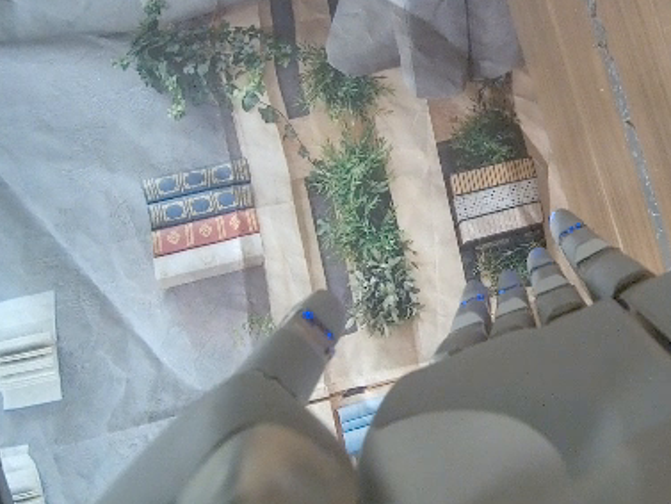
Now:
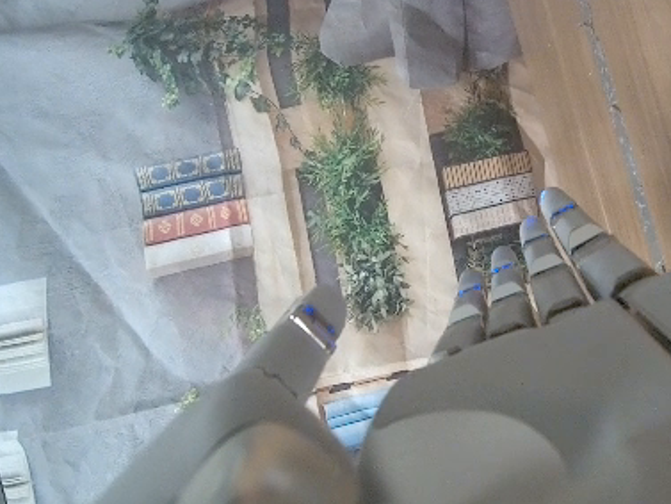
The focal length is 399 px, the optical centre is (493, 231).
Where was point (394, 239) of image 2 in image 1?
[403, 245]
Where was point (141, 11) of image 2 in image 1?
[143, 22]
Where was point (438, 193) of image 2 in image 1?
[446, 199]
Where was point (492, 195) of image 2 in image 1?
[498, 200]
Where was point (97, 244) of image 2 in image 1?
[104, 257]
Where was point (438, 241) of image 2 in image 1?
[447, 246]
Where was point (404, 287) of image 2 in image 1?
[415, 292]
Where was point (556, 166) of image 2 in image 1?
[559, 171]
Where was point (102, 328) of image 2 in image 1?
[112, 340]
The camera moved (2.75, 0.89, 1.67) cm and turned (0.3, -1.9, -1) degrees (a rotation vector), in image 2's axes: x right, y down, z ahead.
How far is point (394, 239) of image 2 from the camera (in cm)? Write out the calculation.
Same point in image 1: (403, 245)
Lens distortion: small
Corrected for the turn = (403, 245) rotated by (-0.3, 1.9, 1) degrees = (417, 246)
Parallax in x = 417 − 394 = 23 px
Pixels from centre = 417 − 493 = -76 px
Depth = (focal length × move right − pixels from centre × move ahead) / parallax = (399 × 2.75 − (-76) × 1.67) / 23 = (1097.25 − (-126.92)) / 23 = 1224.17 / 23 = 53.2 cm
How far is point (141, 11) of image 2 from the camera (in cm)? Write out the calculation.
Same point in image 1: (143, 22)
Lens distortion: small, but non-square pixels can throw off triangulation
Estimated depth ≈ 57.1 cm
